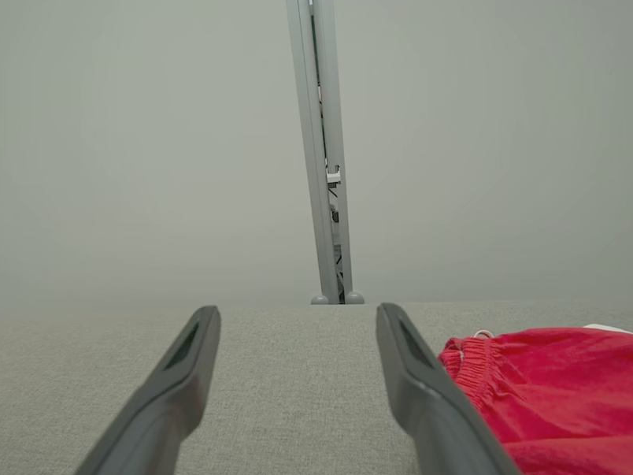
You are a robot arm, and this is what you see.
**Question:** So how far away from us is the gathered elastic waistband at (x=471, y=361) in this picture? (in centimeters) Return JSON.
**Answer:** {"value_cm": 24.8}

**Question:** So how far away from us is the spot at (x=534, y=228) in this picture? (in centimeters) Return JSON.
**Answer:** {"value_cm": 72.6}

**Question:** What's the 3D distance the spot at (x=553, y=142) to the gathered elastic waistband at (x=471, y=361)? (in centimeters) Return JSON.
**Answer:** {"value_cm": 57.2}

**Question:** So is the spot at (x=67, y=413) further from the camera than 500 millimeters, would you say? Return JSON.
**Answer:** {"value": false}

